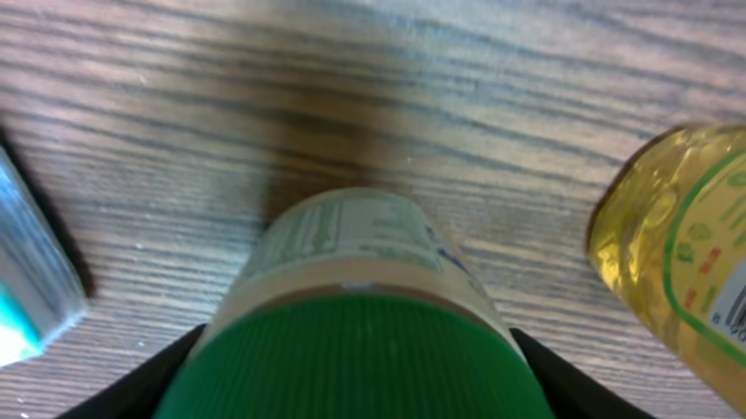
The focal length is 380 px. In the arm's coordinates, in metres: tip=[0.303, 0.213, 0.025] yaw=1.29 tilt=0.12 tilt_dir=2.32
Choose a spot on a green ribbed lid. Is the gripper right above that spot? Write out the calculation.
Green ribbed lid: pixel (354, 304)
Going straight down, the gripper lands at: (363, 283)
Offset right in the picture ≈ -0.004 m
Offset up in the picture ≈ 0.028 m, after correcting for the viewing angle (in raw pixels, the point is below the landing spot)
Picture right, in the arm's axes = (cos(yaw), sin(yaw)) = (cos(1.29), sin(1.29)) = (0.277, 0.961)
Picture up, in the arm's axes = (-sin(yaw), cos(yaw)) = (-0.961, 0.277)
Move = offset right · picture right + offset up · picture up = -0.004 · (0.277, 0.961) + 0.028 · (-0.961, 0.277) = (-0.028, 0.004) m
Target = tip + move = (0.303, 0.213) + (-0.028, 0.004) = (0.275, 0.217) m
Length of the move = √((-0.028)² + 0.004²) = 0.028 m
Lined up (within 0.02 m)? 0.028 ≥ 0.02, so no
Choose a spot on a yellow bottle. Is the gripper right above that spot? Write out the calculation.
Yellow bottle: pixel (689, 233)
Going straight down, the gripper lands at: (363, 283)
Offset right in the picture ≈ 0.077 m
Offset up in the picture ≈ 0.029 m
Picture right, in the arm's axes = (cos(yaw), sin(yaw)) = (cos(1.29), sin(1.29)) = (0.277, 0.961)
Picture up, in the arm's axes = (-sin(yaw), cos(yaw)) = (-0.961, 0.277)
Move = offset right · picture right + offset up · picture up = 0.077 · (0.277, 0.961) + 0.029 · (-0.961, 0.277) = (-0.007, 0.082) m
Target = tip + move = (0.303, 0.213) + (-0.007, 0.082) = (0.296, 0.295) m
Length of the move = √((-0.007)² + 0.082²) = 0.082 m
Lined up (within 0.02 m)? 0.082 ≥ 0.02, so no
